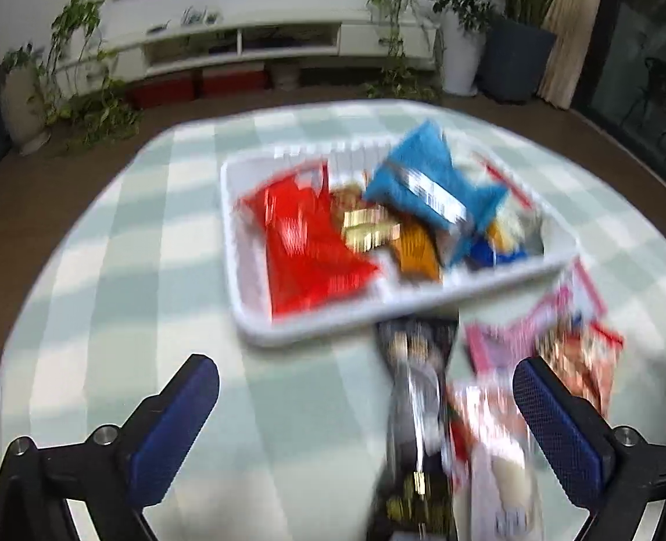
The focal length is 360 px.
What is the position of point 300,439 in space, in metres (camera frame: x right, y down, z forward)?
(-0.018, 0.089, 0.173)

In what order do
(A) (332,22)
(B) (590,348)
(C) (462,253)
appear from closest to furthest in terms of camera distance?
1. (B) (590,348)
2. (C) (462,253)
3. (A) (332,22)

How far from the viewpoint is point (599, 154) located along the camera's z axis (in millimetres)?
1569

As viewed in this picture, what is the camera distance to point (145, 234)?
276 millimetres

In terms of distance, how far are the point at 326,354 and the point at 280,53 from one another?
1769mm

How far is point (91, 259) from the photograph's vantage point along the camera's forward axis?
0.828 ft

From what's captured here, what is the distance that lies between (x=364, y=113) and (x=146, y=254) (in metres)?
0.340

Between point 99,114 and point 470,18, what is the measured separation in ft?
6.557

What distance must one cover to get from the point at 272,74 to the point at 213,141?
1.606m

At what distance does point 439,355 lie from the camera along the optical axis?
178 millimetres

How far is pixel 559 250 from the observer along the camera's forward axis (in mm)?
250

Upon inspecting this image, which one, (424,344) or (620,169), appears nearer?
(424,344)

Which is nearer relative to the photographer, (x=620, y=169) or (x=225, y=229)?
(x=225, y=229)

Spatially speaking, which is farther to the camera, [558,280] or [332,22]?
[332,22]

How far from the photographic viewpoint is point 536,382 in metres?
0.088

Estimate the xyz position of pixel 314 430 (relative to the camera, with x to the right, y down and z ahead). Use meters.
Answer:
(-0.011, 0.086, 0.177)

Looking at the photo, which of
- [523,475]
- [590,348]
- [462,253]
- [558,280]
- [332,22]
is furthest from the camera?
[332,22]

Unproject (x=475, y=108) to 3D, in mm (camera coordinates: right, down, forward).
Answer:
(785, -907, 1741)

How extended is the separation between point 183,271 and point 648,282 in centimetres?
42.5

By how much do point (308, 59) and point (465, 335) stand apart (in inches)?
79.40

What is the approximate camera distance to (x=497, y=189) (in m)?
0.241

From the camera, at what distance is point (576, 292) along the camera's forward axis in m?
0.204

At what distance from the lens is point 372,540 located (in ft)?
0.415
